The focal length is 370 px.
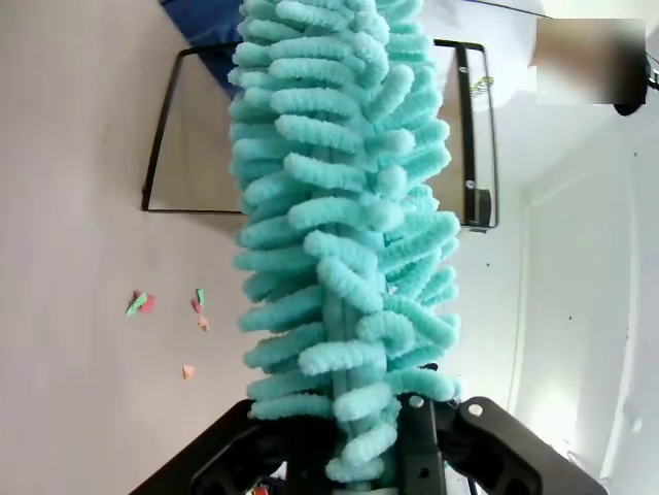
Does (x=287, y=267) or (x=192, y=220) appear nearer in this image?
(x=287, y=267)

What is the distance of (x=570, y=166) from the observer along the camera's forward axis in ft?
8.400

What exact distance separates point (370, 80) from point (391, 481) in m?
0.108

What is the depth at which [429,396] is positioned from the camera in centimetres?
9.5

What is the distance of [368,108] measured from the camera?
0.098m

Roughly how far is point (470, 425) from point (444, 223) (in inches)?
2.24

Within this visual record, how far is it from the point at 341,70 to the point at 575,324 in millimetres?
3006

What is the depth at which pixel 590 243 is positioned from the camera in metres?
2.250

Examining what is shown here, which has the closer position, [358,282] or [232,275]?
[358,282]

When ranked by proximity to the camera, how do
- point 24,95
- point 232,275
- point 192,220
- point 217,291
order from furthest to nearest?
point 232,275
point 217,291
point 192,220
point 24,95

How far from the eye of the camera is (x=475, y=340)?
3.565m

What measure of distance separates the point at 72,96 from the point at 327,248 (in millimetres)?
278

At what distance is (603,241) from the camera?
2064 millimetres

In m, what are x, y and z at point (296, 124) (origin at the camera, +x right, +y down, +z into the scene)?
(-0.009, -0.034, 0.095)

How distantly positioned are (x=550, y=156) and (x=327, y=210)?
3449 millimetres

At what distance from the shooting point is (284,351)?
0.099 m

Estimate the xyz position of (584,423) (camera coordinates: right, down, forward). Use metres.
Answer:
(1.770, 1.180, 1.962)

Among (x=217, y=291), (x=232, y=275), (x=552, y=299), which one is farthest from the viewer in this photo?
(x=552, y=299)

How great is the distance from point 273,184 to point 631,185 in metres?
2.499

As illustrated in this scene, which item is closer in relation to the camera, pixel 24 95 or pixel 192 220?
pixel 24 95

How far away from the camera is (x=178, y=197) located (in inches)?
16.66

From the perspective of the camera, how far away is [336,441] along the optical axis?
0.089 metres

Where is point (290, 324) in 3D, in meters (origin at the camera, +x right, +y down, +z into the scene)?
(-0.011, 0.020, 0.101)
